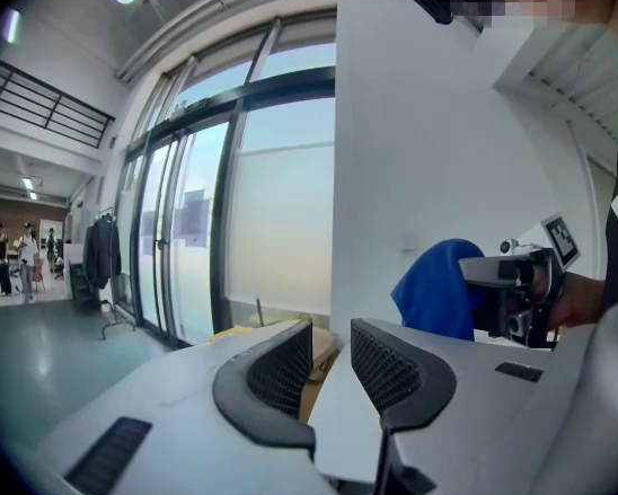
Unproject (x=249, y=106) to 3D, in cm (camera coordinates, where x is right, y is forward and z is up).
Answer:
(-60.1, 130.7, 132.9)

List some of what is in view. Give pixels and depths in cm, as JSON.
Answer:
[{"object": "cloth", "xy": [430, 286], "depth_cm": 15.3}]

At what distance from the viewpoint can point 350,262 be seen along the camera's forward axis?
0.766m

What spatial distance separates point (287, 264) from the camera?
1.226m

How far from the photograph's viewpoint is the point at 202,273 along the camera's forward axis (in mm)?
1417

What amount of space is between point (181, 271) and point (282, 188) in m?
1.283

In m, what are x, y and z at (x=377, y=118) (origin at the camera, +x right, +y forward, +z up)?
(0.351, 0.724, 0.689)

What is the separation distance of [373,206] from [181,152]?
6.637ft

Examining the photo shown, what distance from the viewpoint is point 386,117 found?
0.711m

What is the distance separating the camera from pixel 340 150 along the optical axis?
2.524 ft

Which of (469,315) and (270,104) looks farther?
(270,104)

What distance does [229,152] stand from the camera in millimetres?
1267

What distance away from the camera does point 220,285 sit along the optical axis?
1297 millimetres

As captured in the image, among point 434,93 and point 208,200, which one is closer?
point 434,93

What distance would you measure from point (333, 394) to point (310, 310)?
73.5cm

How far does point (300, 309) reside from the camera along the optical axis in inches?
47.54

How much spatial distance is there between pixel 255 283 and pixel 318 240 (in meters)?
0.600

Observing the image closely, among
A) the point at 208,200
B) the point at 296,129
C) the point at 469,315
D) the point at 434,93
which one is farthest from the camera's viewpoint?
the point at 208,200
